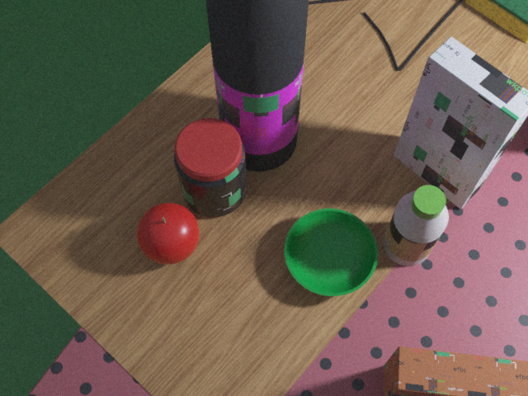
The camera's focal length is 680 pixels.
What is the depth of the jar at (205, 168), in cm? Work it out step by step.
Actual size ≈ 6.9 cm
Endpoints: (178, 175), (245, 159)
Size in pixels = sqrt((245 - 178)^2 + (175 - 159)^2) = 69 px
Distance from the camera = focal length * actual size / size in pixels = 680 * 6.9 / 69 = 68.0 cm
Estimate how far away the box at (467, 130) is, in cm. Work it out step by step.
Actual size ≈ 10.0 cm
Endpoints: (415, 94), (501, 154)
Size in pixels = sqrt((501 - 415)^2 + (154 - 94)^2) = 105 px
Distance from the camera = focal length * actual size / size in pixels = 680 * 10.0 / 105 = 64.8 cm
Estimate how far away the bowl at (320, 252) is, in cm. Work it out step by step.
Actual size ≈ 9.6 cm
Endpoints: (285, 252), (377, 252)
Size in pixels = 377 - 285 = 92 px
Distance from the camera = focal length * actual size / size in pixels = 680 * 9.6 / 92 = 71.0 cm
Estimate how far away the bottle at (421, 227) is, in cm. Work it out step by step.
Actual size ≈ 4.9 cm
Endpoints: (393, 213), (439, 236)
Size in pixels = sqrt((439 - 393)^2 + (236 - 213)^2) = 51 px
Distance from the camera = focal length * actual size / size in pixels = 680 * 4.9 / 51 = 65.3 cm
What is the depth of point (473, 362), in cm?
59.7
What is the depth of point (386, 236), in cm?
71.4
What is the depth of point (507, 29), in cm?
85.3
